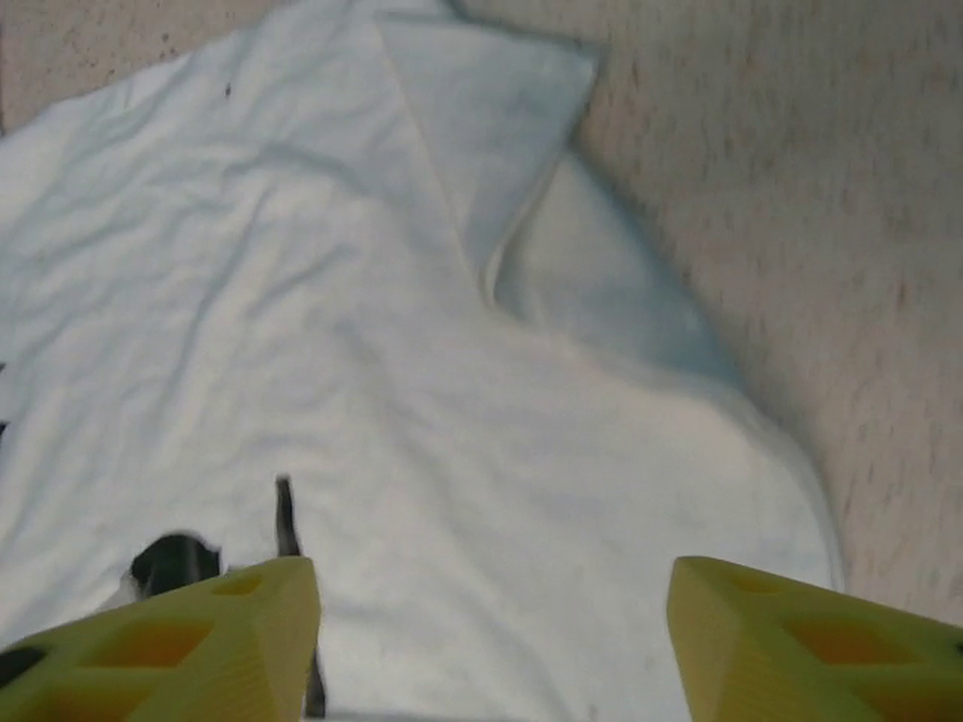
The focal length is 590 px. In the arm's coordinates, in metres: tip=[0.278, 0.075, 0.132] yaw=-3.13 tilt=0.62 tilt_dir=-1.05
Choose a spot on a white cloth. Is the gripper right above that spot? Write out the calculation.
White cloth: at (252, 233)
Going straight down, the gripper lands at: (604, 488)
Gap right in the picture ≈ -0.153 m
Gap up in the picture ≈ 0.108 m
Picture right, in the arm's axes = (cos(yaw), sin(yaw)) = (cos(-3.13), sin(-3.13)) = (-1.000, -0.012)
Picture up, in the arm's axes = (-sin(yaw), cos(yaw)) = (0.012, -1.000)
Move = gap right * picture right + gap up * picture up = -0.153 * (-1.000, -0.012) + 0.108 * (0.012, -1.000) = (0.154, -0.106) m
Target = tip + move = (0.278, 0.075) + (0.154, -0.106) = (0.432, -0.031) m
Length of the move = sqrt(0.154^2 + (-0.106)^2) = 0.187 m
Lined up (within 0.02 m)? 0.187 >= 0.02, so no
